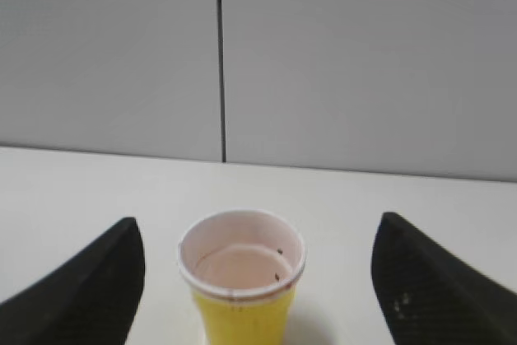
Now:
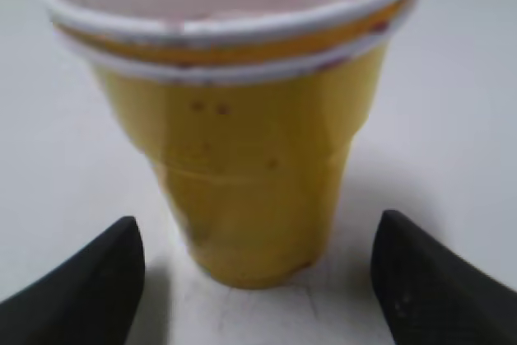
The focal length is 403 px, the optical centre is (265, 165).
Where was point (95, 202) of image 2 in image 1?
[159, 324]
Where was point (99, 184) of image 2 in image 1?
[160, 313]
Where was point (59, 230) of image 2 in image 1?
[142, 340]
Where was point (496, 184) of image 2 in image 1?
[365, 318]
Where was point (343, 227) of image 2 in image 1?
[288, 341]
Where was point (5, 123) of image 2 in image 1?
hidden
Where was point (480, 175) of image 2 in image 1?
[358, 313]
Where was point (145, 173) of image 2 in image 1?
[184, 307]
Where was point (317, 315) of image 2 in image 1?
out of view
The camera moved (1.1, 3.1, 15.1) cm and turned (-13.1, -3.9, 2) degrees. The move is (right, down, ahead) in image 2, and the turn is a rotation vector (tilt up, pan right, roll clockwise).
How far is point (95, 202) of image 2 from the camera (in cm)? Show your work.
Match in image 1: (159, 324)
Lens distortion: small
Without the rotation = (159, 324) rotated by (13.1, 3.9, -2) degrees = (197, 226)
Shift in x = 197 - 95 = 102 px
Pixels from centre = 197 - 265 = -68 px
Depth = (focal length * move right - pixels from centre * move ahead) / shift = (403 * 1.1 - (-68) * 15.1) / 102 = (443.3 - (-1026.8)) / 102 = 1470.1 / 102 = 14.4 cm
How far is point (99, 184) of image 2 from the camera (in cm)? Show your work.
Match in image 1: (160, 313)
Lens distortion: small
Without the rotation = (160, 313) rotated by (13.1, 3.9, -2) degrees = (197, 216)
Shift in x = 197 - 99 = 98 px
Pixels from centre = 197 - 265 = -68 px
Depth = (focal length * move right - pixels from centre * move ahead) / shift = (403 * 1.1 - (-68) * 15.1) / 98 = (443.3 - (-1026.8)) / 98 = 1470.1 / 98 = 15.0 cm
